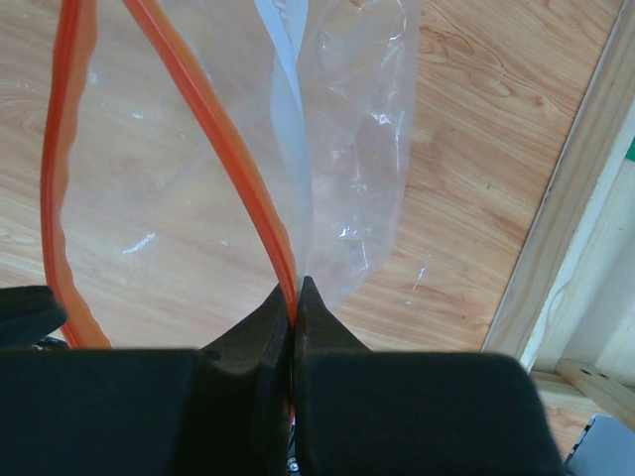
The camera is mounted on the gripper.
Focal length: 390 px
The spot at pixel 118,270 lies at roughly 33.6 cm from the camera.
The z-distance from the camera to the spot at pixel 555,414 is 45.2 cm.
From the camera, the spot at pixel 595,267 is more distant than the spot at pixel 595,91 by 5.5 cm.
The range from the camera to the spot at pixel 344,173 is 33.5 cm.
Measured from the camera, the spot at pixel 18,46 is 28.4 cm away.
